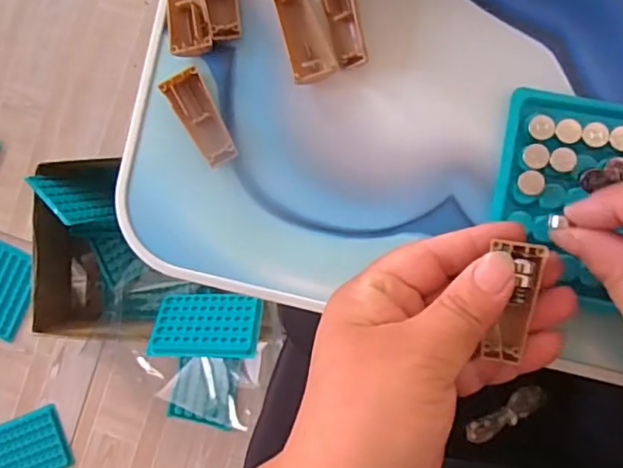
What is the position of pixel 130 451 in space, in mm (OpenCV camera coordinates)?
(-268, 318, 835)

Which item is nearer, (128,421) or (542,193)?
(542,193)

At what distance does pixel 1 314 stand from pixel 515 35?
32.87 inches

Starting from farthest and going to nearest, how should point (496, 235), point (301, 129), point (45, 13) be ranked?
point (45, 13)
point (301, 129)
point (496, 235)

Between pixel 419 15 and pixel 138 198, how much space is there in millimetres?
168

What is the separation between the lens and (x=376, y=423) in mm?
205

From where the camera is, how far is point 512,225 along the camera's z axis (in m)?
0.248

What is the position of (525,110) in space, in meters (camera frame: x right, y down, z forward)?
(0.100, -0.058, 0.264)

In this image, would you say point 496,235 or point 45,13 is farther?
point 45,13

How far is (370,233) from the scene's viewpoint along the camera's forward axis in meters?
0.272

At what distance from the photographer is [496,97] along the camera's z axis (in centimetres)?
26.8

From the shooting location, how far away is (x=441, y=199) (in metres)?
0.270

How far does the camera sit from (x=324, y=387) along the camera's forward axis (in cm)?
21.7

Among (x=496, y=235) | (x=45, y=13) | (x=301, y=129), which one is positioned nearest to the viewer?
(x=496, y=235)

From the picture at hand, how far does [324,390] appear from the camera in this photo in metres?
0.216

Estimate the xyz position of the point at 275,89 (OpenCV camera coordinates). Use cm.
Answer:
(-1.8, -7.2, 27.3)

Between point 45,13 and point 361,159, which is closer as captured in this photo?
point 361,159

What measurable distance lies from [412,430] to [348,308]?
52 mm

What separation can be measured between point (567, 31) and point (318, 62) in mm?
117

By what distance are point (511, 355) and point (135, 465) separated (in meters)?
0.744

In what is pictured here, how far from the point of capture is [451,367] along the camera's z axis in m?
0.215

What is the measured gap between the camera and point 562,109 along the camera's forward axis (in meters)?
0.264

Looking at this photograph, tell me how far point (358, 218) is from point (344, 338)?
67 millimetres
